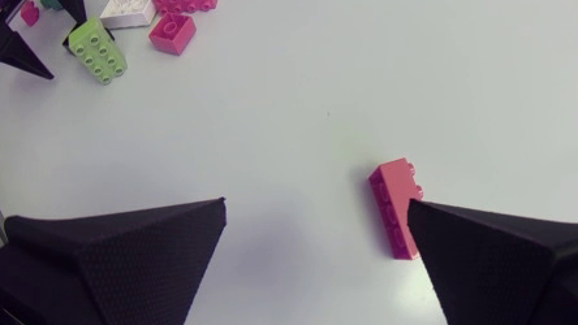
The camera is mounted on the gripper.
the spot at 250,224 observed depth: 20 cm
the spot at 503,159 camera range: 20 cm
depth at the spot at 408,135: 21 cm
